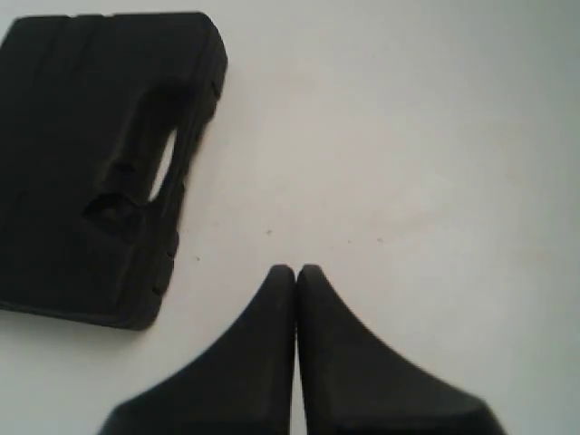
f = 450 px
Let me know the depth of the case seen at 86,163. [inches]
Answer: 13.5 in
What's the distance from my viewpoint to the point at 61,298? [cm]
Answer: 30.5 cm
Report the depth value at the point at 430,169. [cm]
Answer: 35.9 cm
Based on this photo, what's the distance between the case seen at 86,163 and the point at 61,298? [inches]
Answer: 4.0 in
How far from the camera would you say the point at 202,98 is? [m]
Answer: 0.386 m
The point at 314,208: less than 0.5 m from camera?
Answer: yes
